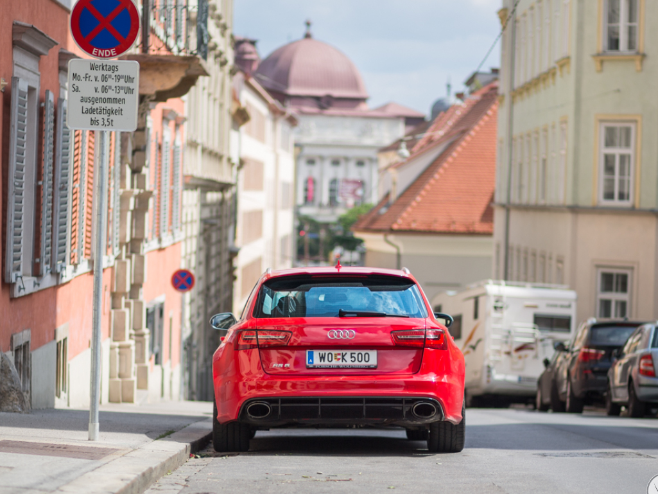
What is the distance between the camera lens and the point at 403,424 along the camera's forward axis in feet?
30.7

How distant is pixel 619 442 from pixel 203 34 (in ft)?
39.5

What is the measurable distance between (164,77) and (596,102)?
51.9ft

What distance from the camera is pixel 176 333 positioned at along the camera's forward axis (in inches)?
1183

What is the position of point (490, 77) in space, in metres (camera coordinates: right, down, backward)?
(9.35, -9.84, -71.31)

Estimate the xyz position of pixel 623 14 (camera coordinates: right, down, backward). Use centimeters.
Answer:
(759, -598, -3162)

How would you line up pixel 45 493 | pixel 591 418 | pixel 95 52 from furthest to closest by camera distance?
pixel 591 418, pixel 95 52, pixel 45 493

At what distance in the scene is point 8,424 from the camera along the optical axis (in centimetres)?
977

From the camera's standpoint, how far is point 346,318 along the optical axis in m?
9.21

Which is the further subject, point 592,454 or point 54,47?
point 54,47

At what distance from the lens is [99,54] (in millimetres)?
8870

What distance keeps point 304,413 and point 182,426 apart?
271 cm

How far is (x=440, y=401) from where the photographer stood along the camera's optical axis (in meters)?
9.26

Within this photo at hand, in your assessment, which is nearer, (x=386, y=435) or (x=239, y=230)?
(x=386, y=435)

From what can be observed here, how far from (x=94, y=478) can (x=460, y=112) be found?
61.7 meters

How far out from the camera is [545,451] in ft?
35.9

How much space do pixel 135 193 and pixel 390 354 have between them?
12.3 meters

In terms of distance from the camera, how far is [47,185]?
13.0m

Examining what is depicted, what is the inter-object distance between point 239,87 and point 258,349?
4481 centimetres

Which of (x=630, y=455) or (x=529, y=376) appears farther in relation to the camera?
(x=529, y=376)

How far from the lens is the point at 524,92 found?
1605 inches

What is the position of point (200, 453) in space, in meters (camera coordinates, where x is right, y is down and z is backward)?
(-1.05, 1.69, -10.05)

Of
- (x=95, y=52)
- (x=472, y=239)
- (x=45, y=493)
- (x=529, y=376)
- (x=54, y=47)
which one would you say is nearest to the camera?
(x=45, y=493)
